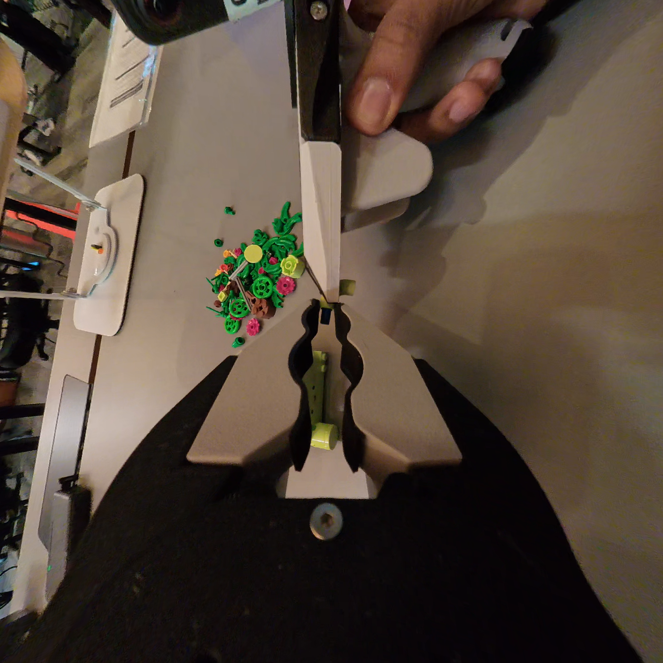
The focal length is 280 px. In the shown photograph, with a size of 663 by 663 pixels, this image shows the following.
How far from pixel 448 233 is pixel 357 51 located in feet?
0.319

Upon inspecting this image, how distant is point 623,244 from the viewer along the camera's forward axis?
0.127m

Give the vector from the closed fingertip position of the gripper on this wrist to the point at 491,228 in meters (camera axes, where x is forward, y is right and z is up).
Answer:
(0.003, 0.089, 0.043)

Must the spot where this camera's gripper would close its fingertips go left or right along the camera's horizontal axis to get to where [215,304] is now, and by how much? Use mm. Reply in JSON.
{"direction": "left", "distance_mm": 109}

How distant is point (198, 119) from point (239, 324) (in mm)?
262

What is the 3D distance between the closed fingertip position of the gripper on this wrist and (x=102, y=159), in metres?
0.566

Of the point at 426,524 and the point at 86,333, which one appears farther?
the point at 86,333

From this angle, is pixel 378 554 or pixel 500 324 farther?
pixel 500 324

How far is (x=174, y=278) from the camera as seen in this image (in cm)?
31.5

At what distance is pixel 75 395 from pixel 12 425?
3.727 meters

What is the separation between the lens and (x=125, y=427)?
13.22 inches

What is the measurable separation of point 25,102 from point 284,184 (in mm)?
271

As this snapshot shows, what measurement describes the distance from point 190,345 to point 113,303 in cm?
18.4

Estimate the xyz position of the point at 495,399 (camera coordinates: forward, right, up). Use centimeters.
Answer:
(14.6, 8.6, -3.6)

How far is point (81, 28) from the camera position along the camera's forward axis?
3.065 m

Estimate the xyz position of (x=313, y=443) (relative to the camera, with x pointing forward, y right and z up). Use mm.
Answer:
(180, -12, -72)

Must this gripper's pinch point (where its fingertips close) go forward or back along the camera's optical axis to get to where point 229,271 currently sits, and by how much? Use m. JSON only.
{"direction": "forward", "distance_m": 0.107}

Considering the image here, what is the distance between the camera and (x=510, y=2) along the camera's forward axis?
119 mm

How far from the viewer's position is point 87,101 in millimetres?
2738

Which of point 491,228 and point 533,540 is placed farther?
point 491,228

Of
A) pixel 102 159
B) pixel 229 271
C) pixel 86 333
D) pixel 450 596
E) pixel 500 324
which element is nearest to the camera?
pixel 450 596

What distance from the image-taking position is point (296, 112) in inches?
9.56

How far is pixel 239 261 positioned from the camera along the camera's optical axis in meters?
0.247

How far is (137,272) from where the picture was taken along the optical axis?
1.182ft

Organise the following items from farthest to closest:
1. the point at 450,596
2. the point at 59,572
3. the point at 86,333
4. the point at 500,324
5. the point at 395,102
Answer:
1. the point at 86,333
2. the point at 59,572
3. the point at 500,324
4. the point at 395,102
5. the point at 450,596

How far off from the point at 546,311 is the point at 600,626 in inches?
5.09

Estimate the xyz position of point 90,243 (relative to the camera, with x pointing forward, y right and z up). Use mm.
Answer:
(441, -382, 139)
